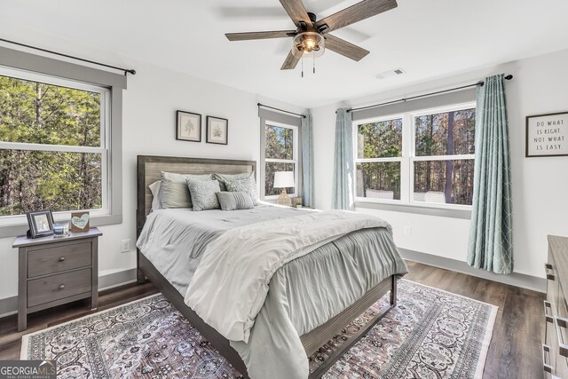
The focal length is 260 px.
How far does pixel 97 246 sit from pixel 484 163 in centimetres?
408

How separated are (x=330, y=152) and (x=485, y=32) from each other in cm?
264

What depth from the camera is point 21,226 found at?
2297mm

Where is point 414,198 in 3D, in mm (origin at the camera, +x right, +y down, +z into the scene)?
(1898, 129, 3812)

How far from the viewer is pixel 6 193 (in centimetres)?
232

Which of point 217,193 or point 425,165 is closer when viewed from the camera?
point 217,193

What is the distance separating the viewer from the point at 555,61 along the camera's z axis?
269cm

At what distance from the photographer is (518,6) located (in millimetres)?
1957

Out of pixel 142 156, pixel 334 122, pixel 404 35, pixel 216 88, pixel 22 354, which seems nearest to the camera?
pixel 22 354

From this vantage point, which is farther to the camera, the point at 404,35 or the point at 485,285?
the point at 485,285

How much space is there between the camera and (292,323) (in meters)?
1.30

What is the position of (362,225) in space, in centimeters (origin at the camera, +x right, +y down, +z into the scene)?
(62, 29, 207)

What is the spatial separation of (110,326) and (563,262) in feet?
9.57

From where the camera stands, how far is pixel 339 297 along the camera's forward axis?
1621mm

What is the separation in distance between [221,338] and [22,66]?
281 cm

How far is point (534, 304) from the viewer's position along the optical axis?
2.49 metres

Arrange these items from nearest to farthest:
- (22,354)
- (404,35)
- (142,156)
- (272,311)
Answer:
(272,311) → (22,354) → (404,35) → (142,156)

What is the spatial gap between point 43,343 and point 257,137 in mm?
3256

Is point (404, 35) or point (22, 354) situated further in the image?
point (404, 35)

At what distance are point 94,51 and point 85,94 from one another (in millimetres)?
433

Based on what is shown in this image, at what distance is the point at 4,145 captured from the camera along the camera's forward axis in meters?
2.27

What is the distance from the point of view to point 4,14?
213 centimetres

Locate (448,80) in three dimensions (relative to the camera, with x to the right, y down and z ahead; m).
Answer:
(2.11, -1.40, 3.37)
